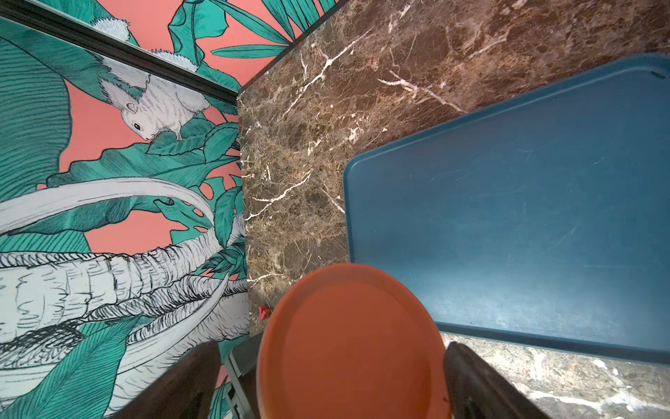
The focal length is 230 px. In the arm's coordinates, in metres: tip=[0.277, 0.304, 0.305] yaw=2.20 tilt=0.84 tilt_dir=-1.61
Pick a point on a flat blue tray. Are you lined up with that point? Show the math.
Flat blue tray: pixel (526, 199)
Going straight down, the gripper lands at: (476, 260)
Offset right in the image ≈ 0.050 m
Offset up in the image ≈ 0.072 m
Image right, in the arm's axes = (cos(yaw), sin(yaw)) = (cos(2.20), sin(2.20)) = (-0.589, 0.808)
Image up, in the arm's axes = (-sin(yaw), cos(yaw)) = (-0.808, -0.589)
Move = offset right · image right + offset up · image up = 0.050 · (-0.589, 0.808) + 0.072 · (-0.808, -0.589) = (-0.088, -0.002) m
Goal = tip + move = (0.277, 0.304) + (-0.088, -0.002) = (0.189, 0.302) m
Length of the move = √((-0.088)² + (-0.002)²) = 0.088 m
Lined up (within 0.02 m)? 0.088 ≥ 0.02, so no
